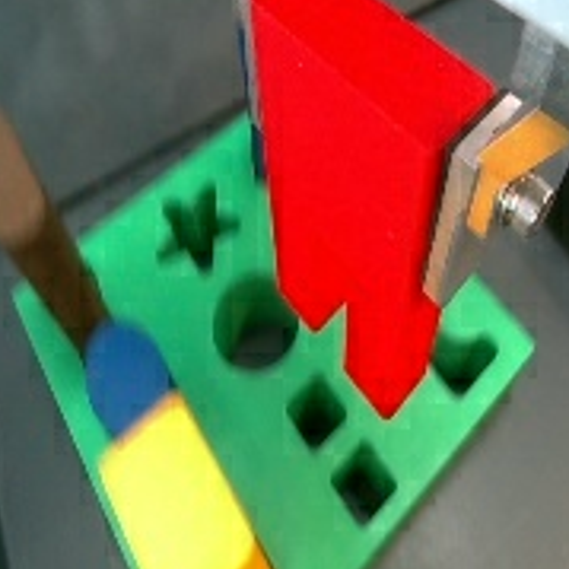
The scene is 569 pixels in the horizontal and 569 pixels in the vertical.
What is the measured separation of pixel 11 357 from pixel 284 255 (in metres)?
0.263

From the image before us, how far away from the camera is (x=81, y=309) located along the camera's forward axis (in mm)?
261

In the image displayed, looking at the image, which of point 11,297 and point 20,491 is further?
point 11,297

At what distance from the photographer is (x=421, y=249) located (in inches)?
4.94

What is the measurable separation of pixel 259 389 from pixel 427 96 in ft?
0.645

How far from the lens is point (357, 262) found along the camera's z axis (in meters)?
0.148

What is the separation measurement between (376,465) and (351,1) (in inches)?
7.86

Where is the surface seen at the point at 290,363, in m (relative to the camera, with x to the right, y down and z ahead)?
(0.004, 0.035, 0.291)

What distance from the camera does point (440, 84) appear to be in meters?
0.114

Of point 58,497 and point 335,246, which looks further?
point 58,497

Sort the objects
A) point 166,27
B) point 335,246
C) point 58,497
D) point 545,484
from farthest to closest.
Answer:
point 166,27
point 58,497
point 545,484
point 335,246

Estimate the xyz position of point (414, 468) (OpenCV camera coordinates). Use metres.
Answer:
(0.070, 0.074, 0.261)

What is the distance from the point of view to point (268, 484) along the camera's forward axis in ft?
0.866

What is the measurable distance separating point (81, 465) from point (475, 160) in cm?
30.2

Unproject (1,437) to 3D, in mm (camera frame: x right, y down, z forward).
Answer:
(-184, 75, 339)

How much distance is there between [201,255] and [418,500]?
0.207m

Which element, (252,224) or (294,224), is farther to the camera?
(252,224)

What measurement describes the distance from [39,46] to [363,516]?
1.142ft

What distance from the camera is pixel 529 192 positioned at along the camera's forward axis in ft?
0.316

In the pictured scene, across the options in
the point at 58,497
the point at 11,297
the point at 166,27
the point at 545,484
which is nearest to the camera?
the point at 545,484

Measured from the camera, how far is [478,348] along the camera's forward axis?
29.9cm

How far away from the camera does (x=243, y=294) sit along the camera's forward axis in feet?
1.079

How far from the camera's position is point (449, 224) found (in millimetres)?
113
